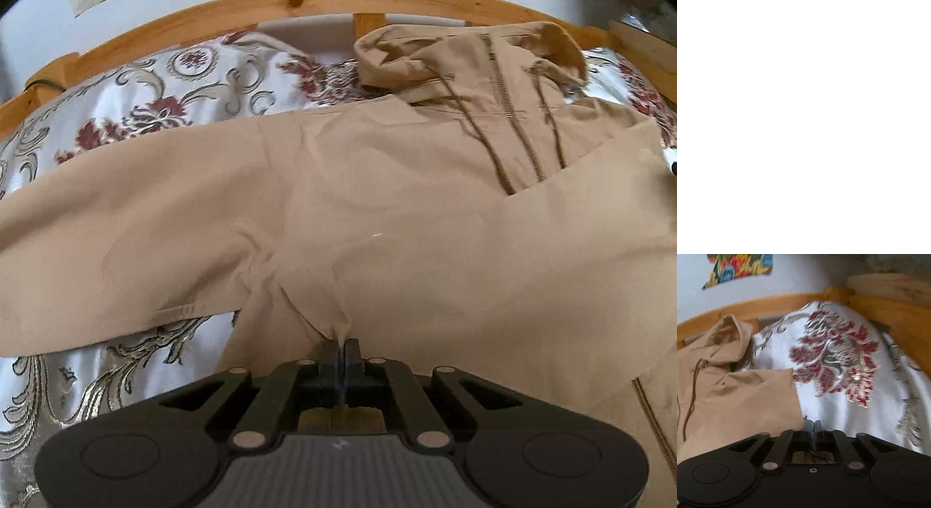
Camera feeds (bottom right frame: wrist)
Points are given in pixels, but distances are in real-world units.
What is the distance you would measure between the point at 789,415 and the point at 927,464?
5.27 inches

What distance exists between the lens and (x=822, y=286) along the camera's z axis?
1.373ft

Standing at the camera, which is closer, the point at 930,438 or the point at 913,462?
the point at 913,462

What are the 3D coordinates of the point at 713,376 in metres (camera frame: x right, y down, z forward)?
(-0.166, -0.010, 0.231)

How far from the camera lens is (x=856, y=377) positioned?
0.20 metres

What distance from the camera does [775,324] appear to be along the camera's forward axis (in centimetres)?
32.8

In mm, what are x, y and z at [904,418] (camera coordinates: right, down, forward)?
(138, 51, 162)

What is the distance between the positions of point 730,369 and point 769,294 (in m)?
0.29

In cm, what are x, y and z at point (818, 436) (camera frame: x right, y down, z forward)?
(1.0, 4.0, 9.8)

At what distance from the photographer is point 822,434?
0.10 m

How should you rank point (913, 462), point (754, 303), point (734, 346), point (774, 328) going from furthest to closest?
point (754, 303)
point (774, 328)
point (734, 346)
point (913, 462)

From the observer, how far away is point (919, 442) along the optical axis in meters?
0.13

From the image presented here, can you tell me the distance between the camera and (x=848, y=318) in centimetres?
25.6

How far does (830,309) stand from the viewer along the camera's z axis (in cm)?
27.3

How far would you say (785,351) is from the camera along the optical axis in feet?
0.77

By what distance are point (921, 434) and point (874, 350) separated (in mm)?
158

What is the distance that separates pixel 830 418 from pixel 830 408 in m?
0.01

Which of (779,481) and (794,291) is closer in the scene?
(779,481)

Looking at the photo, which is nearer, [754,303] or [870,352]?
[870,352]

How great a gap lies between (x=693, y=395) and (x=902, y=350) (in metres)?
0.39

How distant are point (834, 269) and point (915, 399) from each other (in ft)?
1.57

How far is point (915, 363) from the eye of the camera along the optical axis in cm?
17.6

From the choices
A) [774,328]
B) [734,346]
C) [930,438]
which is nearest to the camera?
[930,438]
